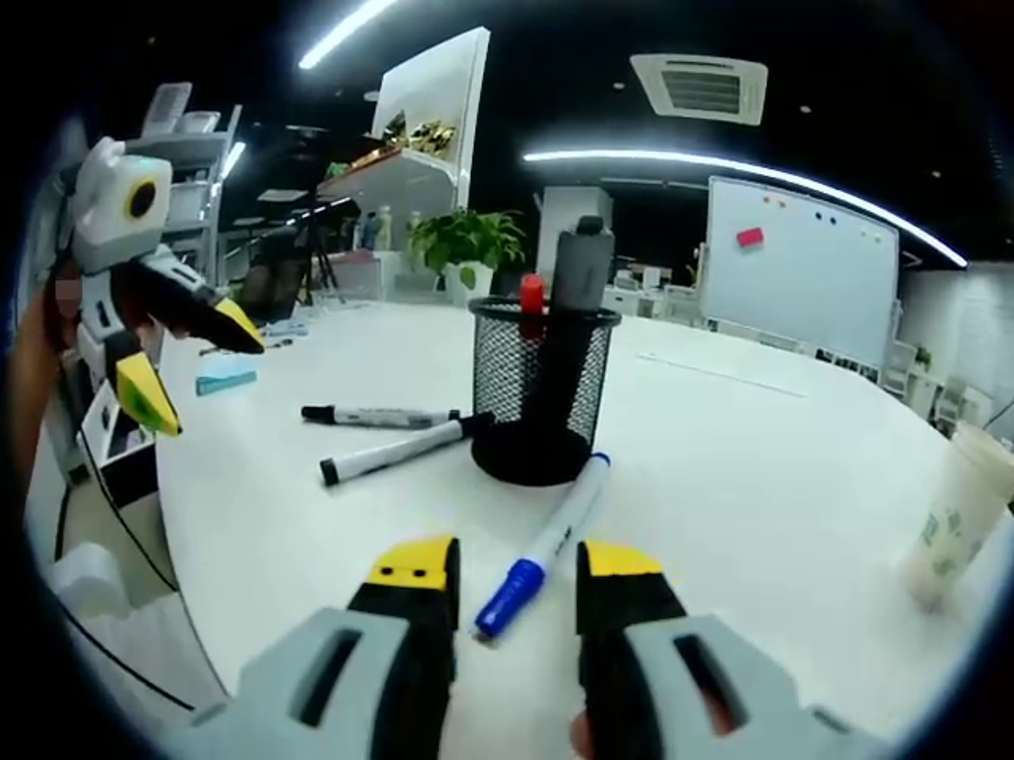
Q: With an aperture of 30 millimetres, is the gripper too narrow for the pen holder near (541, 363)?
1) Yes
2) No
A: 1
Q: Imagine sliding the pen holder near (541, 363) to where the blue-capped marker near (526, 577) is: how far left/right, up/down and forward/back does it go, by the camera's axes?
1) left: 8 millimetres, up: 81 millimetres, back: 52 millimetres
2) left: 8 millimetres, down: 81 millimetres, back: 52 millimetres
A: 2
